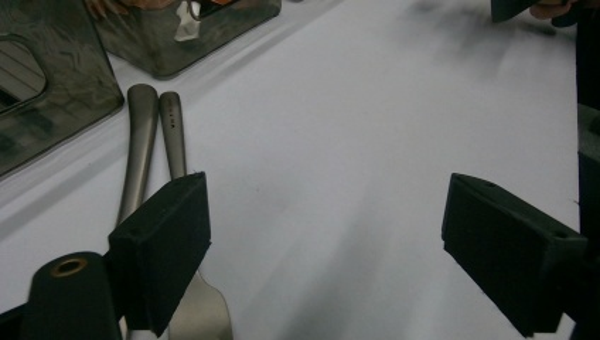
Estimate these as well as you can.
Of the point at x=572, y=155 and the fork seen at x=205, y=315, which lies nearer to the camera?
fork seen at x=205, y=315
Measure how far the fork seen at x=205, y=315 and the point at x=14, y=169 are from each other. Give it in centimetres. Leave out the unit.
12.7
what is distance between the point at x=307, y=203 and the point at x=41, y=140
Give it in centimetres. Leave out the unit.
14.4
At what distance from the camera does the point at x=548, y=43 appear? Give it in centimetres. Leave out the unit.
32.6
